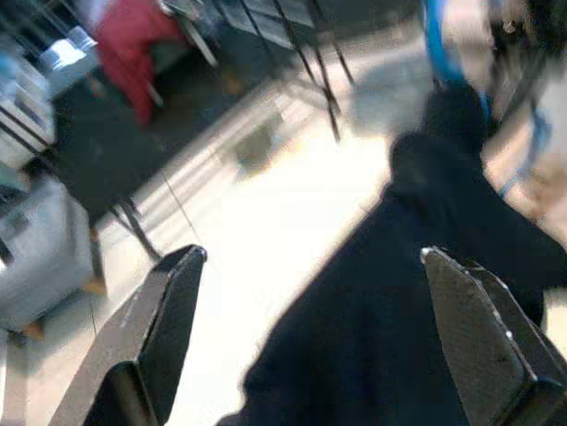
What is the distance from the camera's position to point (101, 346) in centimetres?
7.2

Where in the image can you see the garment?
[400,349]

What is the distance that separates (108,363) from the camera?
6.7 cm

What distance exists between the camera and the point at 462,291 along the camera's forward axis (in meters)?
0.09

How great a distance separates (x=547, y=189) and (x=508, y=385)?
1157mm

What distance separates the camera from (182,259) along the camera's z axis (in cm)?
9.7

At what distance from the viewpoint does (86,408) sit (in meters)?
0.06

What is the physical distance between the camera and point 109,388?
65mm

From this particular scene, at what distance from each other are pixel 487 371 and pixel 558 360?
13 millimetres

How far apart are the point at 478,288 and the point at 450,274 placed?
1.2 cm

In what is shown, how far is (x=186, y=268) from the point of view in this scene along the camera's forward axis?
0.09m

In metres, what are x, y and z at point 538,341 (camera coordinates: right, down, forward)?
(0.047, 0.024, 0.069)

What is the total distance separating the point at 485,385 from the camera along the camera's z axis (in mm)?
76

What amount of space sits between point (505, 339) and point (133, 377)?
0.226 feet

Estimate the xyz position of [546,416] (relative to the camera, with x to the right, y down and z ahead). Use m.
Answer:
(0.045, 0.035, 0.065)
